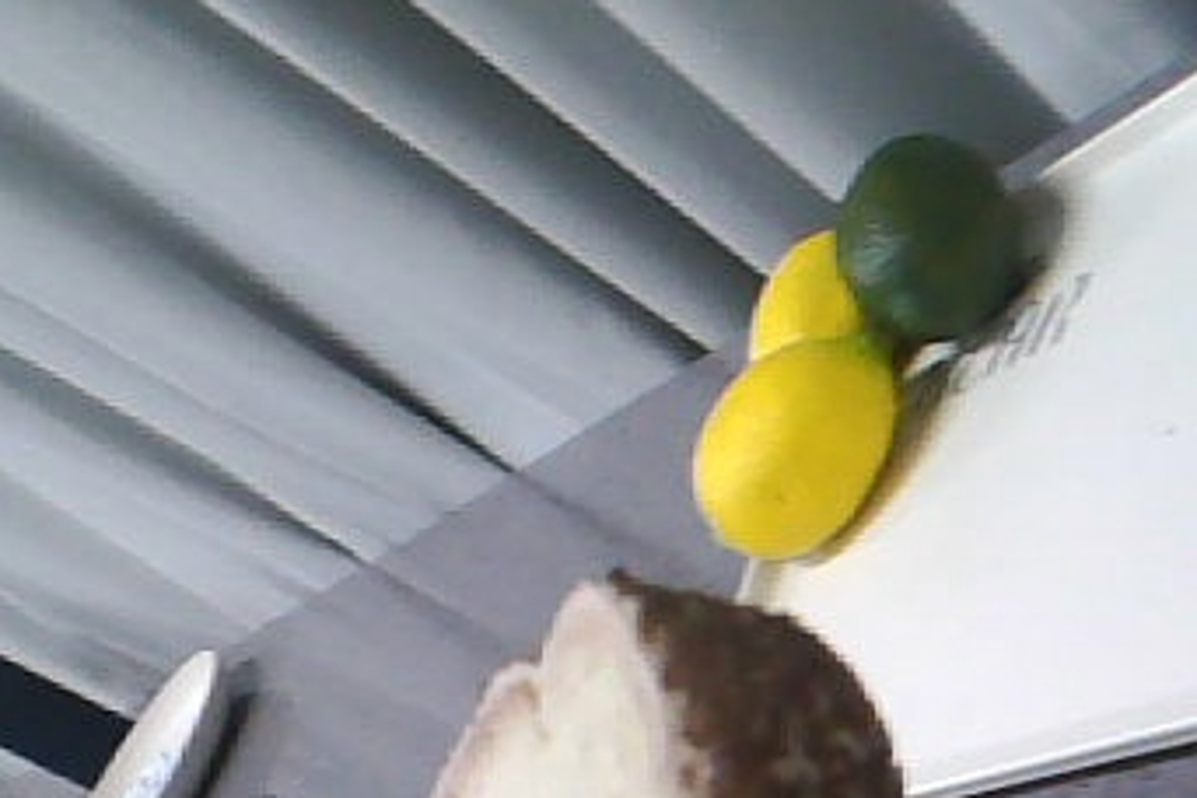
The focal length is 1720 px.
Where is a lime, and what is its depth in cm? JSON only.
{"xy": [932, 222], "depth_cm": 59.0}
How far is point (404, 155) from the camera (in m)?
0.849
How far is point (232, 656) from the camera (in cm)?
135.7
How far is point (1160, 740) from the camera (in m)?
0.414
